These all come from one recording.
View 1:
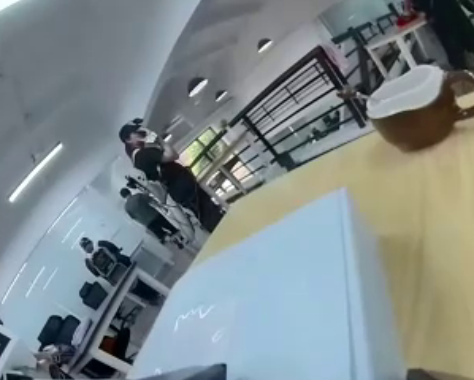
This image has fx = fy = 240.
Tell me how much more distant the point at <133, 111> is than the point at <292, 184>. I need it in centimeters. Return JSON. {"estimate_cm": 406}
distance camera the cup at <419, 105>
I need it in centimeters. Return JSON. {"estimate_cm": 19}
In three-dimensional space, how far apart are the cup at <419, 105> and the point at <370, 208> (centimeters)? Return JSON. {"estimate_cm": 12}
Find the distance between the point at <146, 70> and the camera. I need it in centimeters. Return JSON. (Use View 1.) {"estimate_cm": 361}
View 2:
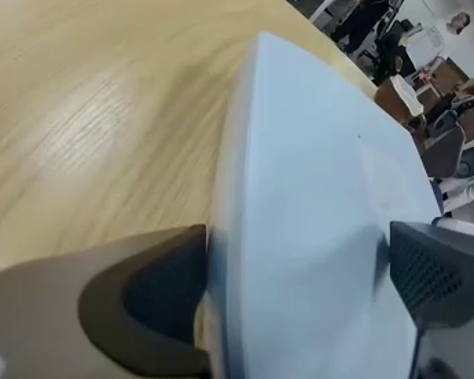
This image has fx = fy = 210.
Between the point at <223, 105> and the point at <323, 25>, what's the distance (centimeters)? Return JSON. {"estimate_cm": 317}
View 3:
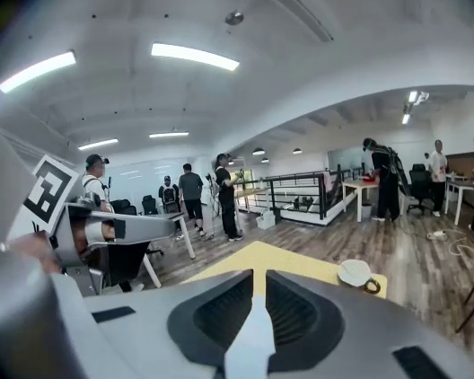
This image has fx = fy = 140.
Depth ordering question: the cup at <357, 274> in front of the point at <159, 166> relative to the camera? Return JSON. {"estimate": true}
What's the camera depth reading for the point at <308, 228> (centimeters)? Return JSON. {"estimate_cm": 226}
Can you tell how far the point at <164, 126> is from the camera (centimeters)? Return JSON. {"estimate_cm": 486}
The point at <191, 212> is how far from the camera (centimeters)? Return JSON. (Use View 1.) {"estimate_cm": 235}
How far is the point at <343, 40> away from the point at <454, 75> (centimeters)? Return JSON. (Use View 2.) {"estimate_cm": 345}
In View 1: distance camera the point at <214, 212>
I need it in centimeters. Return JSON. {"estimate_cm": 239}
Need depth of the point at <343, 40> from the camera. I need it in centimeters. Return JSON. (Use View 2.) {"estimate_cm": 212}
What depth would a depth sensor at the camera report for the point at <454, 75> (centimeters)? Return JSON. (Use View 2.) {"estimate_cm": 247}
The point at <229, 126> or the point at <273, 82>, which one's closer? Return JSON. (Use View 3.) {"estimate": "point at <273, 82>"}
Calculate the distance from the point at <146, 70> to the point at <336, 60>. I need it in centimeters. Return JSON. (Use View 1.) {"estimate_cm": 270}
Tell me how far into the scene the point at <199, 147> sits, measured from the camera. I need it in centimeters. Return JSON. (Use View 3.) {"estimate_cm": 577}
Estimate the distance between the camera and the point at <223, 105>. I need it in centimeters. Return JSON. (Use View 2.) {"estimate_cm": 18}
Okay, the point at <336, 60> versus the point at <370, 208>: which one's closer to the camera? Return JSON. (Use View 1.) {"estimate": "point at <370, 208>"}
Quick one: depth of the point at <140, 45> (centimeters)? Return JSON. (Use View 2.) {"estimate_cm": 16}
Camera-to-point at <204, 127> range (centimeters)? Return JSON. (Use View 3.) {"estimate_cm": 573}
